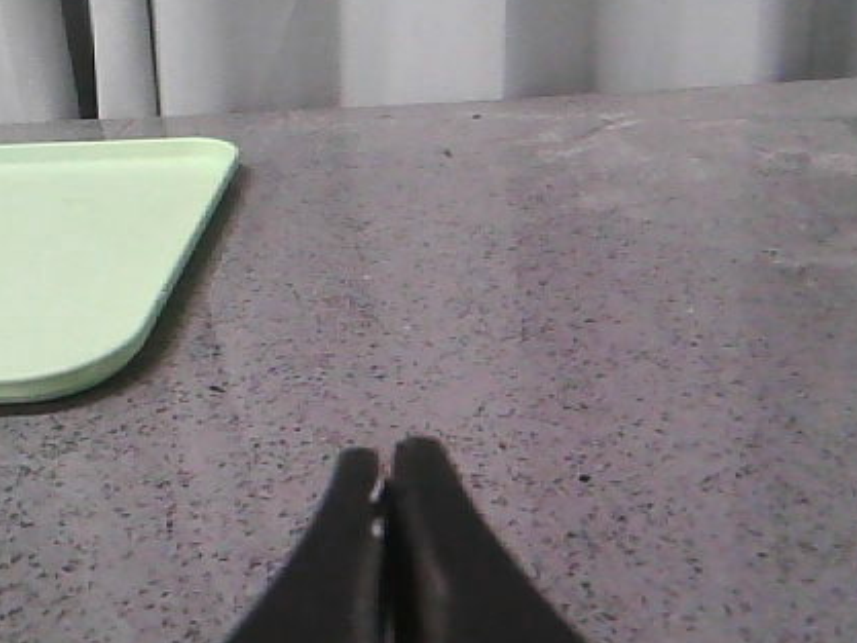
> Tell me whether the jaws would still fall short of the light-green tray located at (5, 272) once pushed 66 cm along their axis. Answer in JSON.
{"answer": false}
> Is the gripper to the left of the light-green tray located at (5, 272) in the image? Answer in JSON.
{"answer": false}
